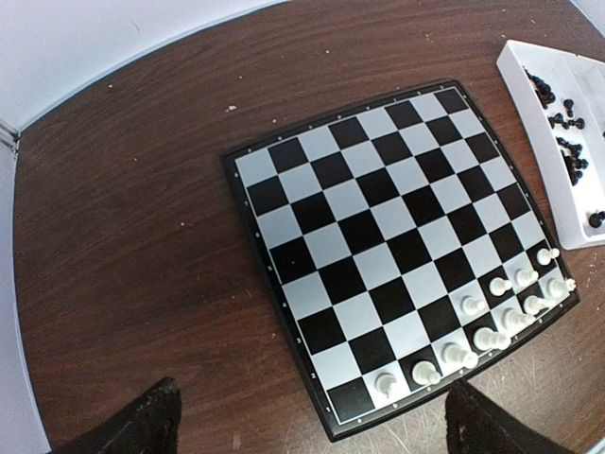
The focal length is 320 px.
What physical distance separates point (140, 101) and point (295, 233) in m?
0.282

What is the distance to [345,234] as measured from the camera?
0.272 meters

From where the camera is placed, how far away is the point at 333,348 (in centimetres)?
24.8

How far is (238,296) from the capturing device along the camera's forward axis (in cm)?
27.9

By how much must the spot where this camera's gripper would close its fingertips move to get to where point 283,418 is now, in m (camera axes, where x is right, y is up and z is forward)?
(-0.026, -0.107, 0.155)

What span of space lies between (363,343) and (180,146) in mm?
278

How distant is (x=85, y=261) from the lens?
0.297m

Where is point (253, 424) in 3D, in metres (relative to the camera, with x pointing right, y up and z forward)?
(-0.051, -0.167, 0.248)

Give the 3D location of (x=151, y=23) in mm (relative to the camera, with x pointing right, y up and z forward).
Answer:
(-231, 309, 351)

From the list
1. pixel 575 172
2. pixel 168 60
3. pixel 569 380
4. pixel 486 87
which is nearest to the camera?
pixel 569 380

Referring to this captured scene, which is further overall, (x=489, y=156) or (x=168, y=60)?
(x=168, y=60)

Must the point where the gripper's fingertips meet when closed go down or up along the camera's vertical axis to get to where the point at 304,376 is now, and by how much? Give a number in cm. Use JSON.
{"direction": "down", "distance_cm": 6.1}

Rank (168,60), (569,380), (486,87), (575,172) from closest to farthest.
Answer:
(569,380), (575,172), (486,87), (168,60)

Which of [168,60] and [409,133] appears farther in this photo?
[168,60]

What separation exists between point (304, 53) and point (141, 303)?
342mm

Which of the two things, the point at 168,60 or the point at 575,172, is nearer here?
the point at 575,172

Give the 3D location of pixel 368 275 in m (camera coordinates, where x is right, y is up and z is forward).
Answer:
(0.048, -0.033, 0.261)

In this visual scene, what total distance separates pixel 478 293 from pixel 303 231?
0.541 feet

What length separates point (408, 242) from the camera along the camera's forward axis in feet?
0.875

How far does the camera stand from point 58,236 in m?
0.308

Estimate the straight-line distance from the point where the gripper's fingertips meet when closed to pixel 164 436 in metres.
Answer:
0.050

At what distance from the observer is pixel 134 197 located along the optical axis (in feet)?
1.027

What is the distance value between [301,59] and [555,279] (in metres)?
0.375

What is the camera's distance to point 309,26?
14.47 inches

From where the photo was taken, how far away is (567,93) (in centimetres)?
31.2

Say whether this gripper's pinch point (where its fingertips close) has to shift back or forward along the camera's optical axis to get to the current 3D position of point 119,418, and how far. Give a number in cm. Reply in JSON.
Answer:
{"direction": "back", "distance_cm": 2.9}

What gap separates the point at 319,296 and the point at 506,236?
0.602 ft
